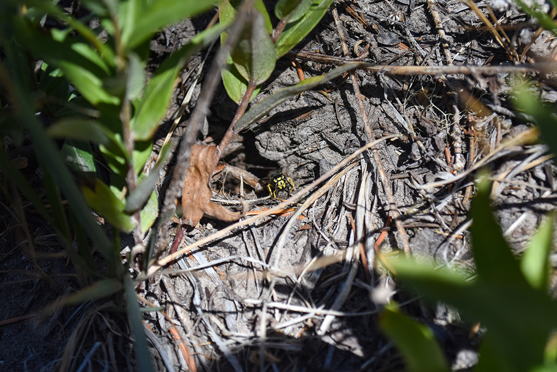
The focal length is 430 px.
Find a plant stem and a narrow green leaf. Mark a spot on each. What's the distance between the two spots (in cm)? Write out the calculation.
Plant stem: pixel (237, 117), depth ≈ 14.8 cm
Narrow green leaf: pixel (289, 93), depth ≈ 13.5 cm
Offset across the image ≈ 1.8 cm
Depth offset = 14.8 - 13.5 = 1.3 cm
Straight-line distance = √(offset across the image² + depth offset²) = √(1.8² + 1.3²) = 2.2 cm
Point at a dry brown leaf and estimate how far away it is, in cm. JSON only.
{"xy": [201, 188], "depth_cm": 15.3}
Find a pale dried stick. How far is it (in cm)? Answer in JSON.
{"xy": [264, 213], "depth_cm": 15.3}
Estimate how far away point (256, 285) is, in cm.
14.5
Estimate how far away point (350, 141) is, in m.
0.172
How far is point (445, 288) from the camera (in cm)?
8.2
